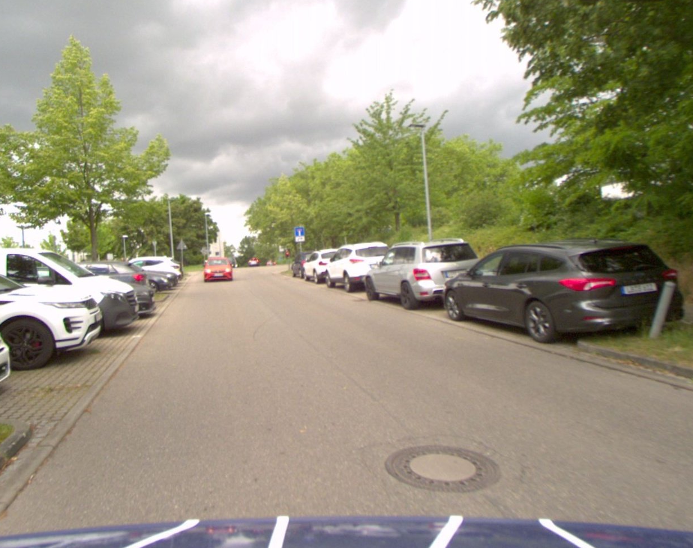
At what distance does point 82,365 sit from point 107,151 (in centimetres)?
1169

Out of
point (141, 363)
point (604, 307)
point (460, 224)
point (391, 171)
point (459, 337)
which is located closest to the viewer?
point (604, 307)

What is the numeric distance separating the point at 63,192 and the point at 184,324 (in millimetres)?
6716

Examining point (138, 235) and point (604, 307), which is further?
point (138, 235)

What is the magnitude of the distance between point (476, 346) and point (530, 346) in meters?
0.85

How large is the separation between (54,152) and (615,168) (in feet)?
54.1

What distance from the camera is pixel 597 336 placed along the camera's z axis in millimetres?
7190

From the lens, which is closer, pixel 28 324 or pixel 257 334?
pixel 28 324

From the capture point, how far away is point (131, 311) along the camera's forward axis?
10079 millimetres

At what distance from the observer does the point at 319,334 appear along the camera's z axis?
34.2 feet

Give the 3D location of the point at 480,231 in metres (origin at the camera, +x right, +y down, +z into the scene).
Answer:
(5.11, -1.70, 21.03)

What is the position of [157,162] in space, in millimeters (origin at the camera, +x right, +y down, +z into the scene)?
(-6826, -3992, 17547)

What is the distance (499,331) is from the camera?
32.5 feet

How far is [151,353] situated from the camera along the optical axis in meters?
8.82

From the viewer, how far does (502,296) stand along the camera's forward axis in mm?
8738

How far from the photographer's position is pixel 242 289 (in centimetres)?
2304

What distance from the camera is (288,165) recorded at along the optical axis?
72.9 m

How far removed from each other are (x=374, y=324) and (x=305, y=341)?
7.50ft

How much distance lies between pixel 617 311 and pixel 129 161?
17.7 metres

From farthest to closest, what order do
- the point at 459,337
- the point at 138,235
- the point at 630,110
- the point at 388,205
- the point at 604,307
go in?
the point at 138,235 > the point at 388,205 > the point at 459,337 > the point at 604,307 > the point at 630,110

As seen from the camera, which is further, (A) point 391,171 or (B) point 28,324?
(A) point 391,171

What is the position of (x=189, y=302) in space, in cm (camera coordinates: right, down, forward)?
(-567, 103, 1764)

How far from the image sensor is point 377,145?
27361mm
